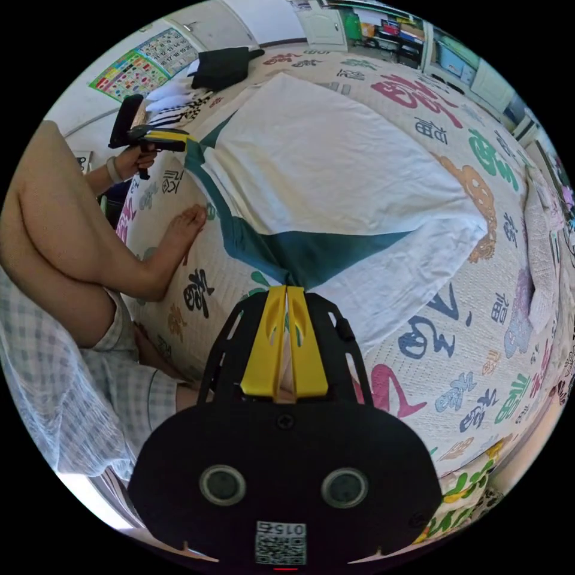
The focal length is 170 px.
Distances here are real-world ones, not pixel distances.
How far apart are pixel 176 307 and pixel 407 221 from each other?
0.459m

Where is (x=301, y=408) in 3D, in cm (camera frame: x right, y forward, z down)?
(0.5, 4.8, 3.9)

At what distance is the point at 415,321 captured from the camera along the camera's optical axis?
7.68 inches

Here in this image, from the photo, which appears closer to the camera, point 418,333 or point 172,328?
point 418,333

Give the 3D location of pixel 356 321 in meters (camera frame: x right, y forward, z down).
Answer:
(0.095, 0.217, 0.043)

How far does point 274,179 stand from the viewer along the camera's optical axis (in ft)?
0.760

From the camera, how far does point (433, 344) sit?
0.187 m

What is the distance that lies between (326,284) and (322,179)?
0.521 feet

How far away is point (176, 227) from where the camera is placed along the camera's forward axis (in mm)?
313

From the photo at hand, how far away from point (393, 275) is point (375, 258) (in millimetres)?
35

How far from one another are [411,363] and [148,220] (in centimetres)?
67.1

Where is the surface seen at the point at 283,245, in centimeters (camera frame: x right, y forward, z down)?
(-0.6, 23.1, -6.4)

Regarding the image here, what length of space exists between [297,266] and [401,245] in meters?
0.148

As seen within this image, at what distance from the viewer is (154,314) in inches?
14.08

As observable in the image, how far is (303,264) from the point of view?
22.3 cm

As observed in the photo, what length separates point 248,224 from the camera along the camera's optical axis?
0.806 feet

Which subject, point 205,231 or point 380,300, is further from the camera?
point 205,231

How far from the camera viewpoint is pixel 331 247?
0.216 m

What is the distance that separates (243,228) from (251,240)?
2.6cm

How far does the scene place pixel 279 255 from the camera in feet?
0.758

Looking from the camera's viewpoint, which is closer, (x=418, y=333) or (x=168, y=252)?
(x=418, y=333)
